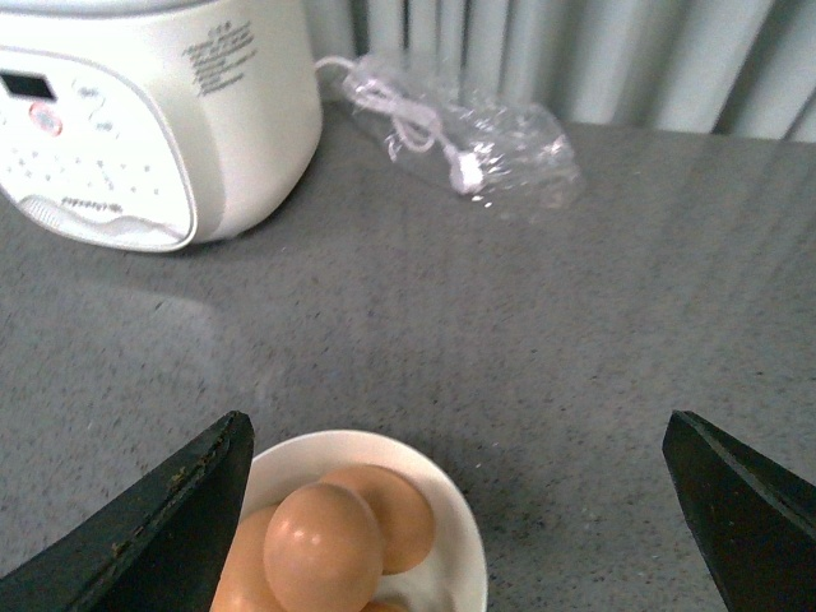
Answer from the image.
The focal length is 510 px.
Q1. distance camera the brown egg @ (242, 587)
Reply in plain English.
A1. 194 mm.

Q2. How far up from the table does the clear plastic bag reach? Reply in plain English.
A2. I'd say 58 mm.

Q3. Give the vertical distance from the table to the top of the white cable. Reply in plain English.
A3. It reaches 34 mm.

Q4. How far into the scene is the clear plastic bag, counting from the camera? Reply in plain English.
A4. Maybe 444 mm.

